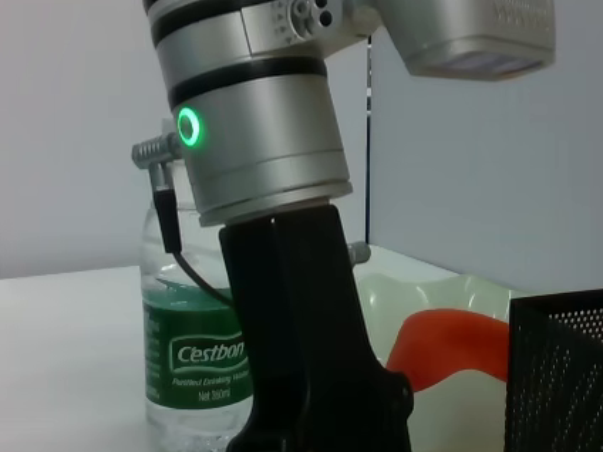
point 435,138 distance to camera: 89 centimeters
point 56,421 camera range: 51 centimeters
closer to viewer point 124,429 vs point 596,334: point 596,334
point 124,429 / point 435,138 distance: 51 centimeters
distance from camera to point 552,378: 32 centimeters
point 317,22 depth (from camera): 26 centimeters
